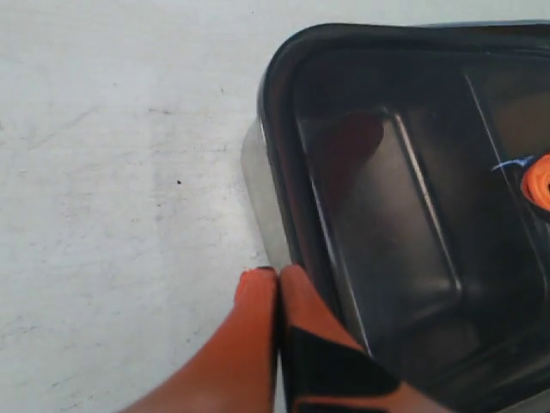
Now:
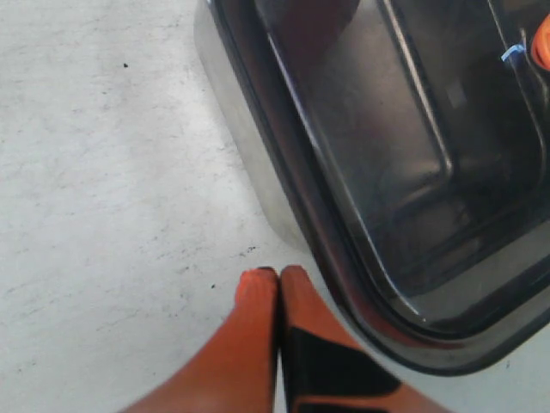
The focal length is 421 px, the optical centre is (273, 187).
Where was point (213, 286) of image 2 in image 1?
hidden
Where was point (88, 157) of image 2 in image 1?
[138, 261]
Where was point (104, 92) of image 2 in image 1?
[159, 205]
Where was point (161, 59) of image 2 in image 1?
[208, 178]
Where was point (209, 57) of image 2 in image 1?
[249, 178]
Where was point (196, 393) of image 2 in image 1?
on the gripper
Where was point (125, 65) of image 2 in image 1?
[179, 182]
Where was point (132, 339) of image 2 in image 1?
out of view
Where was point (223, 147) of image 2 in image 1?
[254, 256]
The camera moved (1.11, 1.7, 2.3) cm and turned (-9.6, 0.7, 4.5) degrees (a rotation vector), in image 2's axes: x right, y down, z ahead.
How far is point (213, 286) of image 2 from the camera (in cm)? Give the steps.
Match in image 1: hidden, so can't triangulate
Depth ≈ 17.1 cm
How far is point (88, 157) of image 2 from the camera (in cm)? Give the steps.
Match in image 1: (138, 261)
Lens distortion: small
With the camera's turn undone = (138, 261) rotated by (9.6, -0.7, -4.5) degrees = (138, 200)
Parallax in x = 138 - 88 = 50 px
Pixels from centre = 138 - 273 = -135 px
Depth = (focal length × move right - pixels from centre × move ahead) / parallax = (421 × 1.11 - (-135) × 2.3) / 50 = (467.31 - (-310.5)) / 50 = 777.81 / 50 = 15.6 cm
